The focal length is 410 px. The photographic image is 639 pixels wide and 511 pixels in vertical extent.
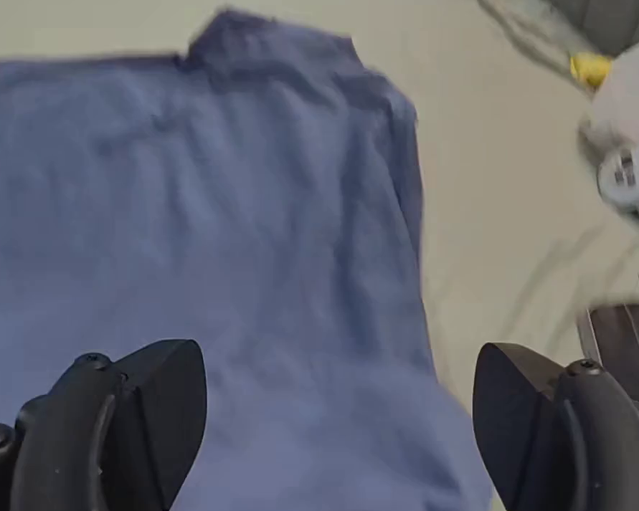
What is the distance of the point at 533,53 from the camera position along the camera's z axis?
0.520 meters

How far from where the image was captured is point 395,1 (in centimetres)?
59.9

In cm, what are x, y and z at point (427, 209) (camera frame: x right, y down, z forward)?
(9.1, -3.7, 33.3)

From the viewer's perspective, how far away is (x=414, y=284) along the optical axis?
291 millimetres

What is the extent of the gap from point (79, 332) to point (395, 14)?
2.017 feet

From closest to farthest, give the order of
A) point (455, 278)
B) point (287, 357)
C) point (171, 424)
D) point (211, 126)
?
point (171, 424)
point (287, 357)
point (455, 278)
point (211, 126)

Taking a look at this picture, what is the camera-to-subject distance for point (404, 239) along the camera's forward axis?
0.313 metres

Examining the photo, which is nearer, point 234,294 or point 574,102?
point 234,294

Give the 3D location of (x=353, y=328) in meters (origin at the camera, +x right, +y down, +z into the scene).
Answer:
(0.022, 0.049, 0.268)

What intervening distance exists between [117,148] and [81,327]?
0.591 feet

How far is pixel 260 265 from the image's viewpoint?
291 mm

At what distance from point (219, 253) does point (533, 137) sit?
1.175 feet

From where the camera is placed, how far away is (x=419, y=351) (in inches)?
10.29

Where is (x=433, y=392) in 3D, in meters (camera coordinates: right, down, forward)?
(0.070, 0.089, 0.245)

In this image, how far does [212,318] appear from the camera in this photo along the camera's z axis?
26.4cm

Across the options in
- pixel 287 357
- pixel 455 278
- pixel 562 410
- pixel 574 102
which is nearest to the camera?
pixel 562 410

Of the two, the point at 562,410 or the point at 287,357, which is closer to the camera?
the point at 562,410

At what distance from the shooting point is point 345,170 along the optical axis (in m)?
0.350

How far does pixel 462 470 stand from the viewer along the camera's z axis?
21.7 cm

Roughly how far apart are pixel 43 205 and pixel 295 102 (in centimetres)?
26.6

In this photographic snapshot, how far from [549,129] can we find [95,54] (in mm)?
586

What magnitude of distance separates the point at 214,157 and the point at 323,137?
4.12 inches

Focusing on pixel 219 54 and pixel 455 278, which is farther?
pixel 219 54
